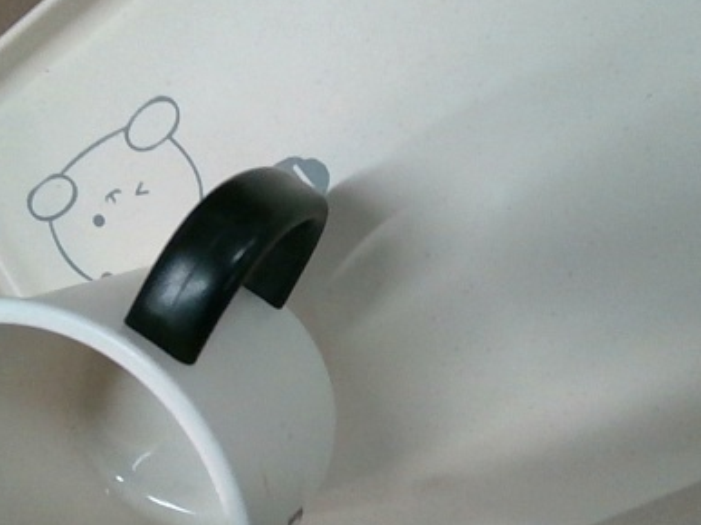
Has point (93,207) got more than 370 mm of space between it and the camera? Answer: No
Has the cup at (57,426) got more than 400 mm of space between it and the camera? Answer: No
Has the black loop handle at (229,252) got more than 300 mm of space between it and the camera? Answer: No
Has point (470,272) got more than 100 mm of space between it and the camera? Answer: Yes
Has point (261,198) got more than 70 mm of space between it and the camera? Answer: Yes
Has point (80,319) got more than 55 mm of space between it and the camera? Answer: Yes
